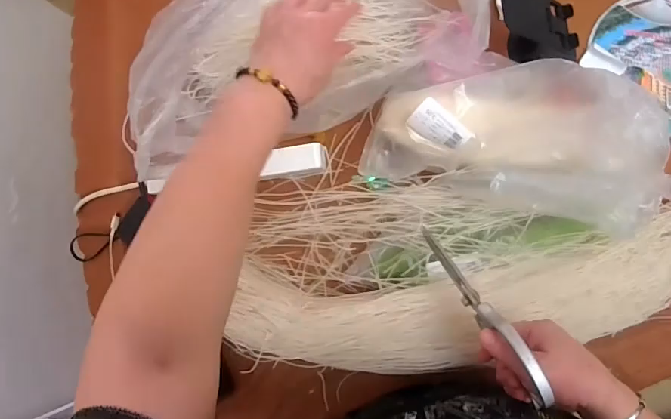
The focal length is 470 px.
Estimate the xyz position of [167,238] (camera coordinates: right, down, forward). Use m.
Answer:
(-0.108, 0.020, 0.289)

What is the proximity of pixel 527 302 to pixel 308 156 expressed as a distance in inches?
11.42

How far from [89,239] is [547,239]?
608 mm

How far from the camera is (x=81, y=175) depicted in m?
0.617

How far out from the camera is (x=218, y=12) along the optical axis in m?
0.417

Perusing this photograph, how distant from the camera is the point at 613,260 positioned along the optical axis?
426mm

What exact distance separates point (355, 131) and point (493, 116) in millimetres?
175

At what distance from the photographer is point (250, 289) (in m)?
0.515

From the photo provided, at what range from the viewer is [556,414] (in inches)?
14.74

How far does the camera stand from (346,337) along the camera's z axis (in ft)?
1.535

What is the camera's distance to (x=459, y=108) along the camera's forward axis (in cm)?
45.4

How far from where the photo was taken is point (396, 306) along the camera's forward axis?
460 mm

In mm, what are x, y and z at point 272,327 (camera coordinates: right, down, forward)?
(-66, 124, 475)

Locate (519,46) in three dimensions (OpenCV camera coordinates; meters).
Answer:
(0.234, -0.203, 0.534)

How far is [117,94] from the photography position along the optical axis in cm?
58.0
